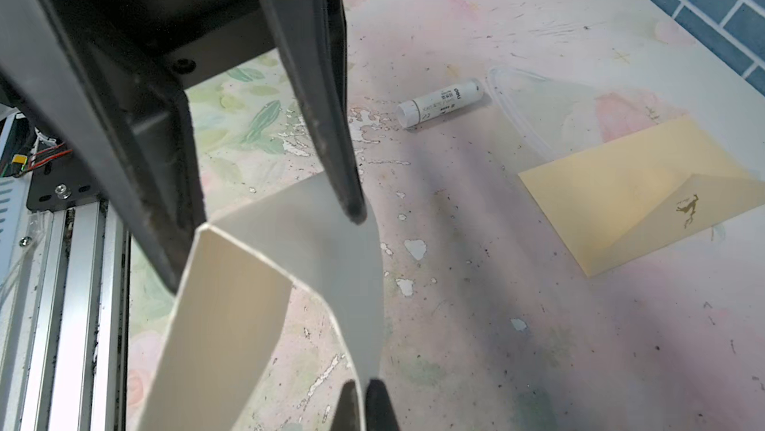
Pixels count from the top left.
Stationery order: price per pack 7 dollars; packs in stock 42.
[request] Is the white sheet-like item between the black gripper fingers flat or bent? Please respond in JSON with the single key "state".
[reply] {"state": "bent"}
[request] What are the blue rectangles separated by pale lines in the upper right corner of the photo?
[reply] Blue tiles or a tile pattern
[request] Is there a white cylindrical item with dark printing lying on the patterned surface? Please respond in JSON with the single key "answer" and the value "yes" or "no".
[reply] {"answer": "yes"}
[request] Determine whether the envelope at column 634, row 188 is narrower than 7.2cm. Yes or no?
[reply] no
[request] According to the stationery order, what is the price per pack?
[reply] The price per pack is 7 dollars.
